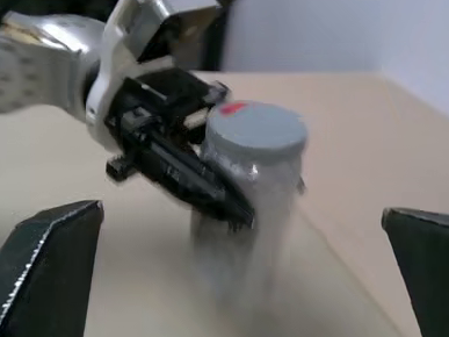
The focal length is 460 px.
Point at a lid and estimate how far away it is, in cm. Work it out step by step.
Pixel: (258, 131)
Edge pixels: (206, 124), (306, 137)
Span in pixels = √((306 − 206)² + (137 − 124)²) = 101 px
Actual span ≈ 5.2 cm
Distance from the camera = focal length × actual span / span in pixels = 460 × 5.2 / 101 = 23.7 cm
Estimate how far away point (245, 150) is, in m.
0.228
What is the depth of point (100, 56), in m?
0.250
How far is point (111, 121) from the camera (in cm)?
26.2
